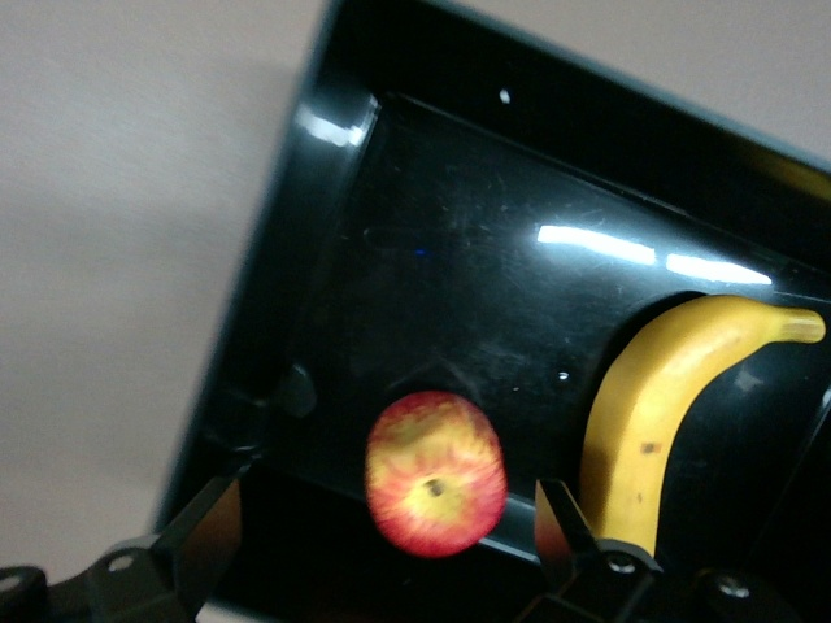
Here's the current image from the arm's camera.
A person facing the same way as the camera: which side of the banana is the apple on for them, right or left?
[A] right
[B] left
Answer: B
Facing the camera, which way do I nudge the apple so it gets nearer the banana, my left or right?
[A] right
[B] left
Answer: B
